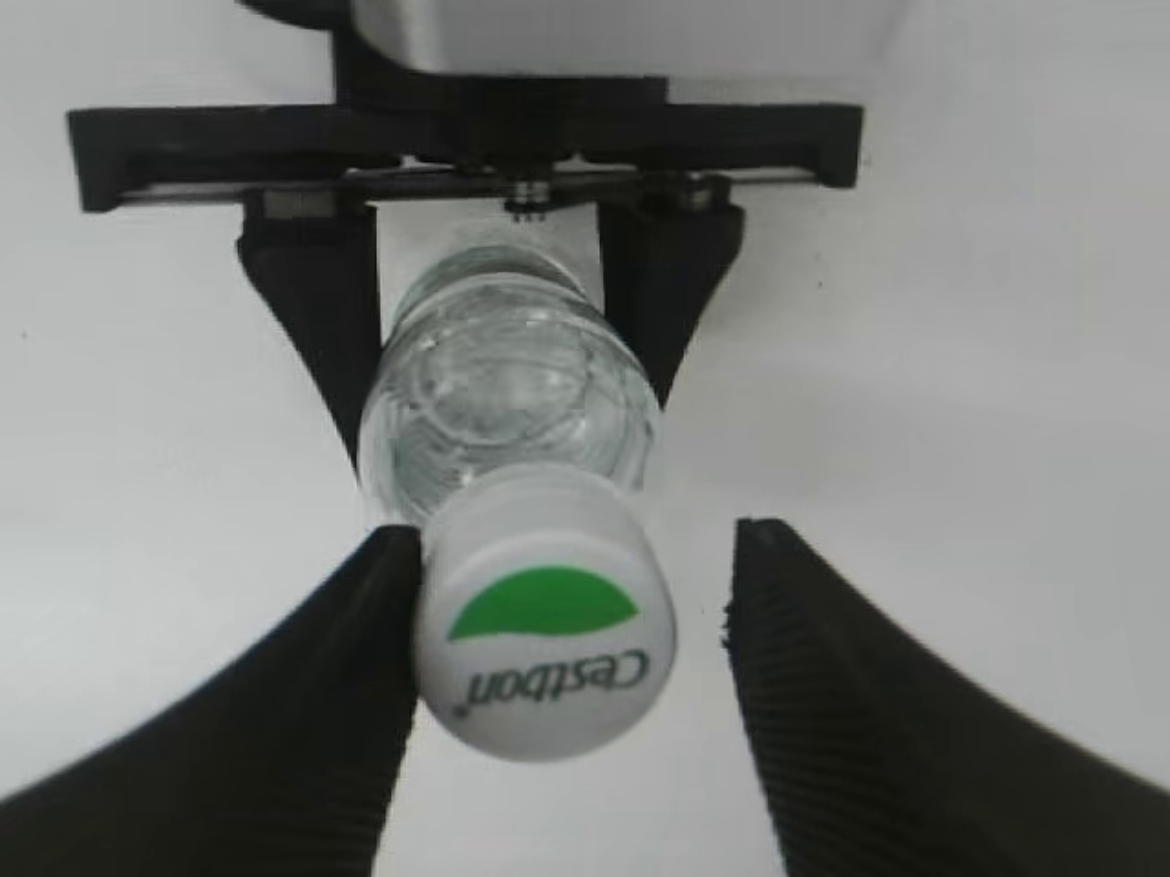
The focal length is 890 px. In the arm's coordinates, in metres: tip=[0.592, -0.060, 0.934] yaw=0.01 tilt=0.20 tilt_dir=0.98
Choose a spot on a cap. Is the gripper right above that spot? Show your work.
Cap: at (540, 609)
Spot straight below the gripper: (580, 593)
Gap right in the image ≈ -0.007 m
Gap up in the image ≈ 0.004 m
Image right, in the arm's axes = (cos(yaw), sin(yaw)) = (cos(0.01), sin(0.01)) = (1.000, 0.010)
Image up, in the arm's axes = (-sin(yaw), cos(yaw)) = (-0.010, 1.000)
Move = gap right · image right + gap up · image up = -0.007 · (1.000, 0.010) + 0.004 · (-0.010, 1.000) = (-0.007, 0.004) m
Goal = tip + move = (0.592, -0.060) + (-0.007, 0.004) = (0.585, -0.056) m
Distance to move = √((-0.007)² + 0.004²) = 0.008 m
Lined up (within 0.02 m)? 0.008 < 0.02, so yes
